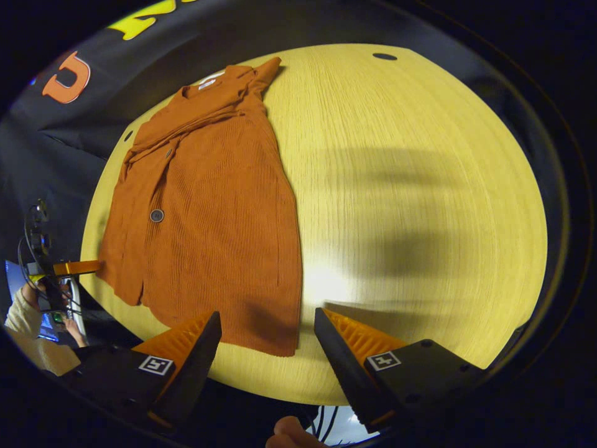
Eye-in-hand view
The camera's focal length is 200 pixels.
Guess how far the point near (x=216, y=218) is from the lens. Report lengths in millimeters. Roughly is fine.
209 mm
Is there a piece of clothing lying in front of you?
Yes, there is.
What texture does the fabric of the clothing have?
A ribbed knit texture
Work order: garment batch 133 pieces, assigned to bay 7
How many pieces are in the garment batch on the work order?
133 pieces
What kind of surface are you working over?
It is a light yellowish table with a wood-grain top.
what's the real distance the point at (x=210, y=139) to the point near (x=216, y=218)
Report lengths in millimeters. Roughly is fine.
153 mm
